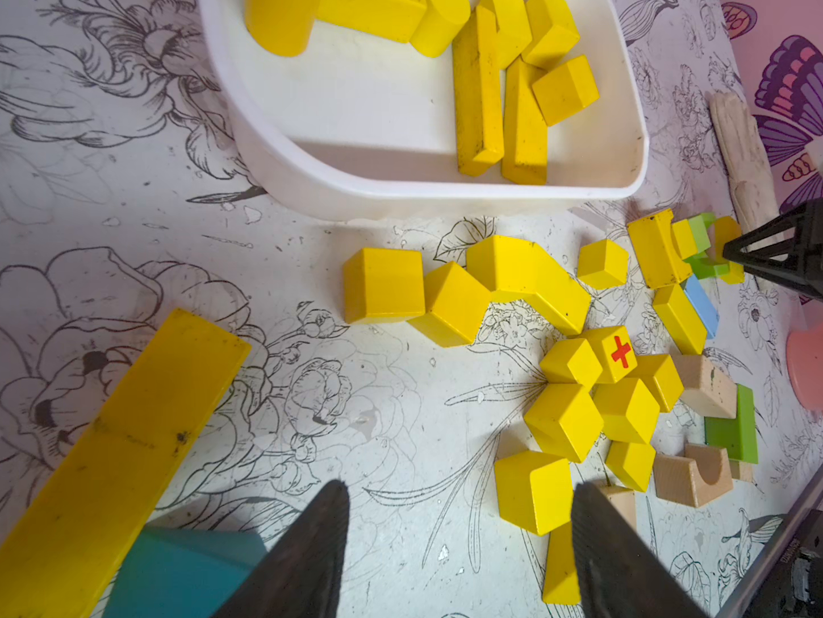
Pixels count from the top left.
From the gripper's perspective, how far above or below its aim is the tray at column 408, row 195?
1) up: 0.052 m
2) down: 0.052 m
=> 1) up: 0.052 m
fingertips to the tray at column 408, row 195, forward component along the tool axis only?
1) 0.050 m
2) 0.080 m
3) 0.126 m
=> 2) 0.080 m
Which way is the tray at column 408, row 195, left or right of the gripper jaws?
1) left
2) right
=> 1) left
